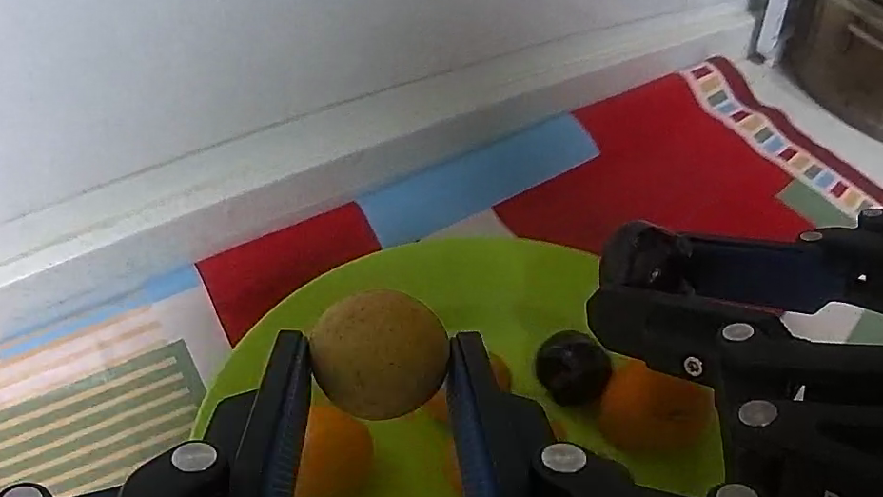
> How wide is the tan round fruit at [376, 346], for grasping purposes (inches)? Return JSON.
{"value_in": 1.0}
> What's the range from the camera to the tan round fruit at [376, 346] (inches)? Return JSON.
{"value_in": 4.1}
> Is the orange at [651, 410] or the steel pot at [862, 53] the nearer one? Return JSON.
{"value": "orange"}
